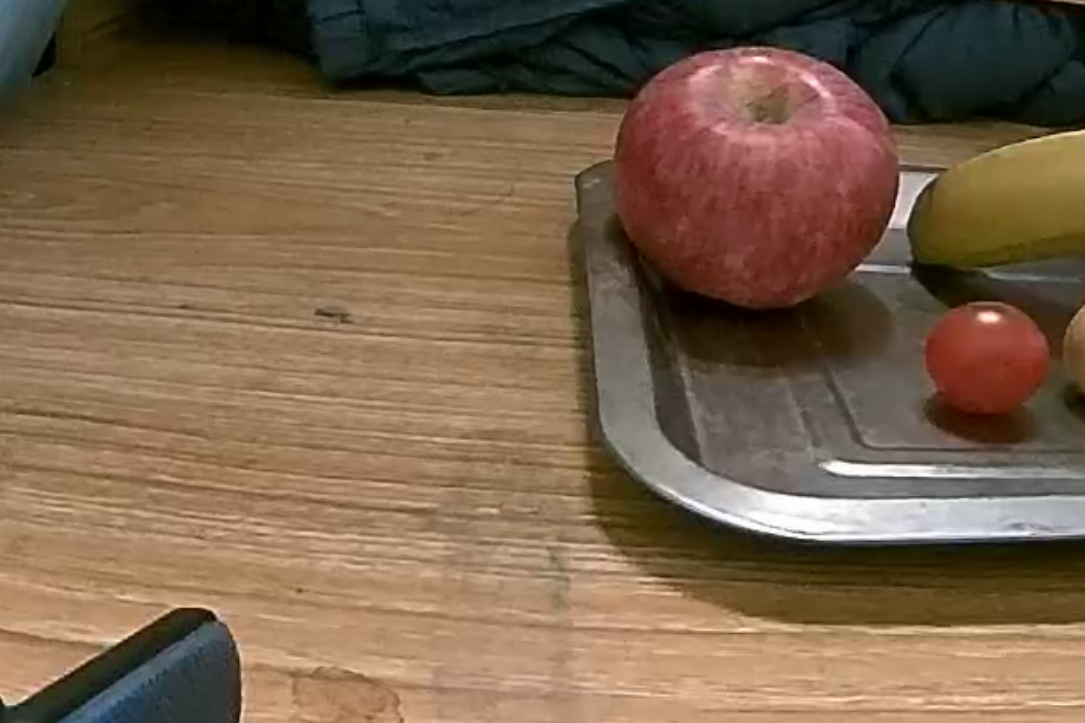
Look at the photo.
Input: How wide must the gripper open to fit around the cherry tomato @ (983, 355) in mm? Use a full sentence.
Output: The breadth of the cherry tomato @ (983, 355) is about 26 millimetres.
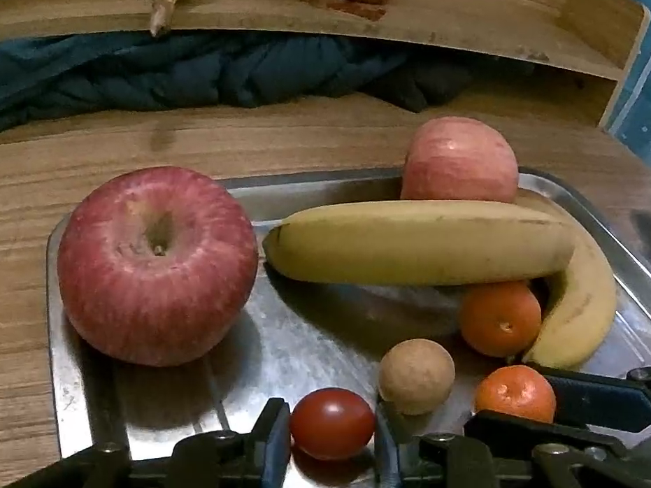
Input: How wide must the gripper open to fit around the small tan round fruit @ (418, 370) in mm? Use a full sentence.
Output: The breadth of the small tan round fruit @ (418, 370) is about 26 millimetres.
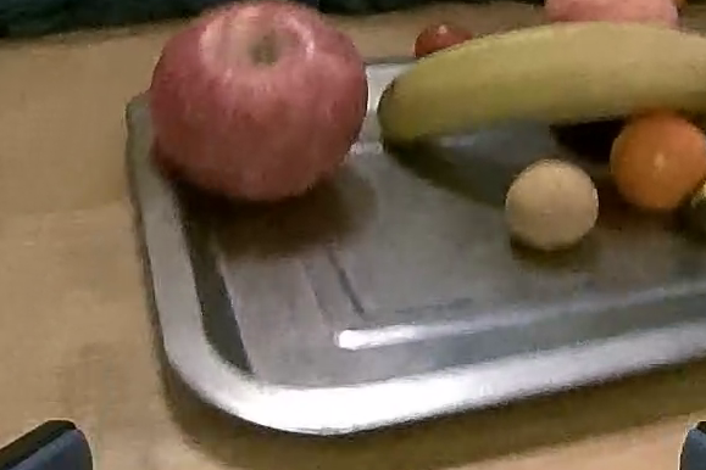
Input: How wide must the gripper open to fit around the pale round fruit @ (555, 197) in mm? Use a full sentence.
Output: The breadth of the pale round fruit @ (555, 197) is about 27 millimetres.
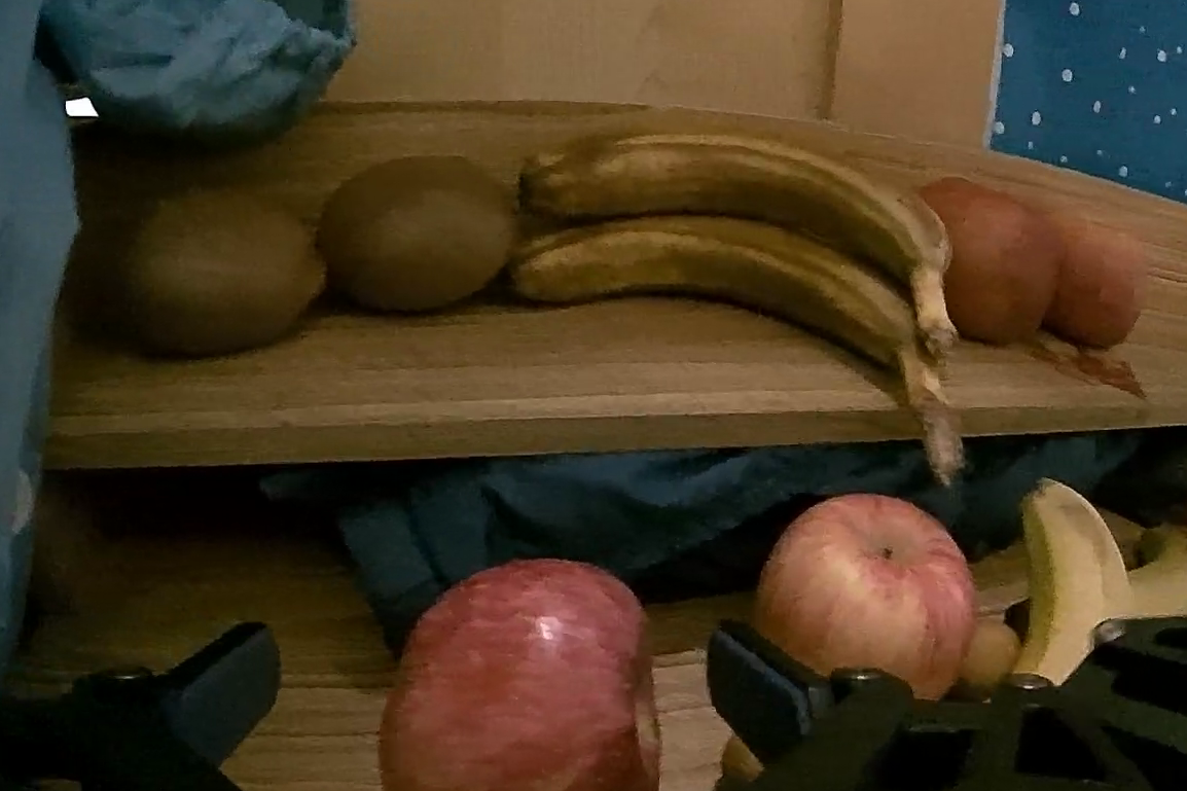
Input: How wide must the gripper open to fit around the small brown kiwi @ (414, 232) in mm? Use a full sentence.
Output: The breadth of the small brown kiwi @ (414, 232) is about 61 millimetres.
